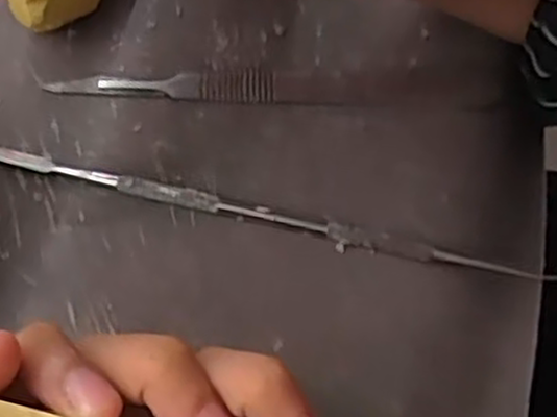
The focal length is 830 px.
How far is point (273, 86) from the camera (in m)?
0.258
